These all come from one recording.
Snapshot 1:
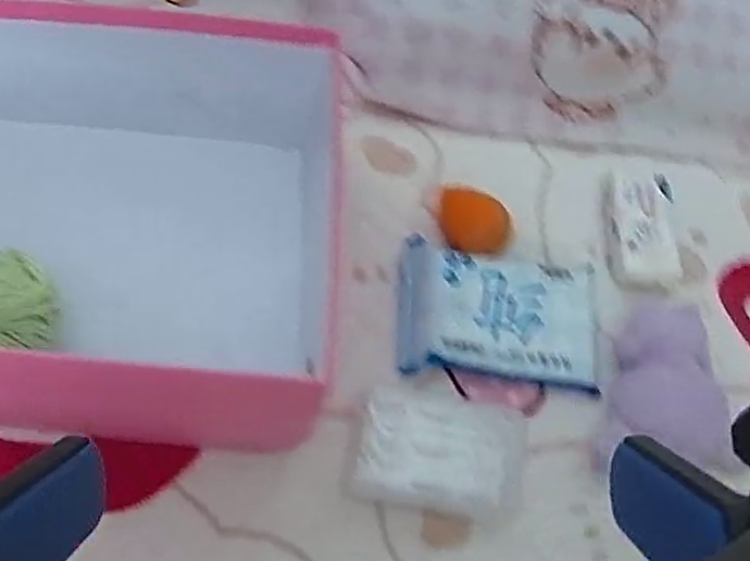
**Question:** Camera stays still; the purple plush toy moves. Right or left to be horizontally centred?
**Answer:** Left

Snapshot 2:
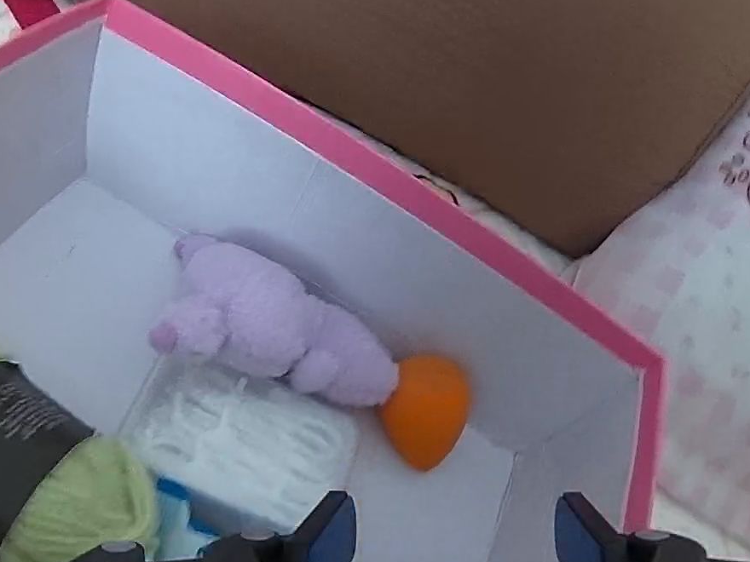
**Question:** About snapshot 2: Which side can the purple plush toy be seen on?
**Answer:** Left

